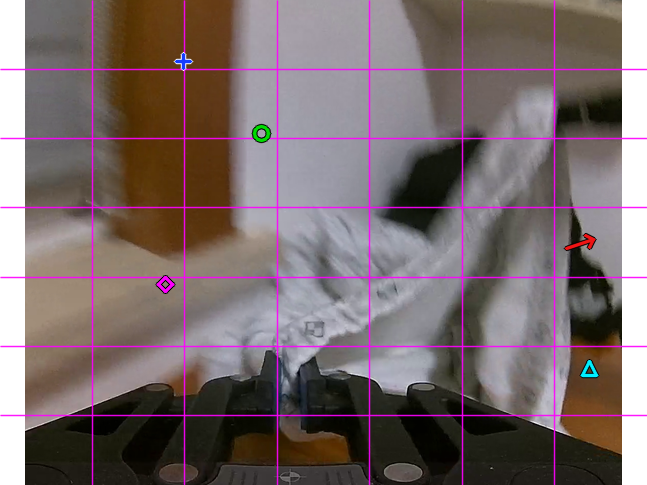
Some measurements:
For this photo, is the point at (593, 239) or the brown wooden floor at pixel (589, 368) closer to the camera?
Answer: The brown wooden floor at pixel (589, 368)
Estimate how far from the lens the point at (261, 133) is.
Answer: About 34.1 cm
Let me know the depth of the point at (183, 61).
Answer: About 22.0 cm
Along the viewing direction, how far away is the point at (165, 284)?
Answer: About 25.6 cm
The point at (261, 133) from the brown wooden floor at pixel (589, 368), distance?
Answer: About 45.9 cm
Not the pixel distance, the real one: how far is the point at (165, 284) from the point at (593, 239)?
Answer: About 66.5 cm
